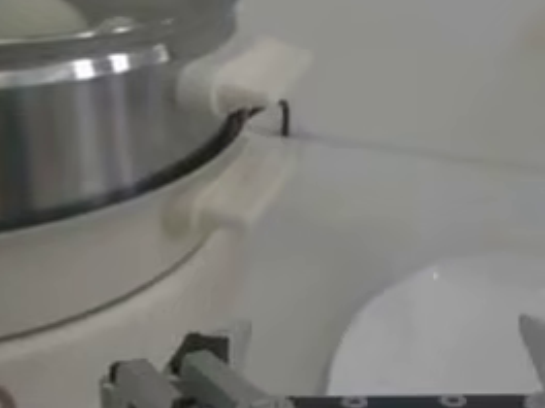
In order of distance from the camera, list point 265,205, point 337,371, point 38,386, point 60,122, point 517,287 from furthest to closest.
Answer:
1. point 517,287
2. point 337,371
3. point 265,205
4. point 38,386
5. point 60,122

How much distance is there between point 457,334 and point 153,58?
0.873 feet

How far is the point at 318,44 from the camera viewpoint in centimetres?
68.4

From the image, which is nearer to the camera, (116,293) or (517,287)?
(116,293)

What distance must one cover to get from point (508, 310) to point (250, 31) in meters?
0.389

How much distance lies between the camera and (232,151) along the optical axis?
13.95 inches

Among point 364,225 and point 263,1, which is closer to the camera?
point 364,225

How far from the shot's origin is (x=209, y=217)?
33.1 cm

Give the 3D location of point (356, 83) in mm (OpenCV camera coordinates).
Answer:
(87, -124, 694)

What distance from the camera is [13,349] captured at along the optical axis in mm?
302

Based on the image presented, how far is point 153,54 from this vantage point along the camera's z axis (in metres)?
0.287

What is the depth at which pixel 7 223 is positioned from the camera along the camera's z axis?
0.275 m

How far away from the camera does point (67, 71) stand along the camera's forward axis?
0.264 metres

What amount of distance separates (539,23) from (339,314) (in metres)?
0.358

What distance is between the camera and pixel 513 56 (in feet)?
2.112

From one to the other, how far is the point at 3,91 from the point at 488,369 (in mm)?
310

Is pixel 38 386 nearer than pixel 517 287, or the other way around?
pixel 38 386

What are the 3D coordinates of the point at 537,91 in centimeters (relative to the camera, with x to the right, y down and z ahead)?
(26.6, -11.3, 65.4)

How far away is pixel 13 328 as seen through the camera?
0.981 ft

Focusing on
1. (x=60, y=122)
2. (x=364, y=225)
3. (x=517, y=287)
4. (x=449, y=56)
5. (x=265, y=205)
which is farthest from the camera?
(x=449, y=56)

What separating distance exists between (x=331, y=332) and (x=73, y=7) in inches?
10.08

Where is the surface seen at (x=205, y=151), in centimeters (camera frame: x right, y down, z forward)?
(-3.1, -2.6, 33.6)

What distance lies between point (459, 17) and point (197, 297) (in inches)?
16.56
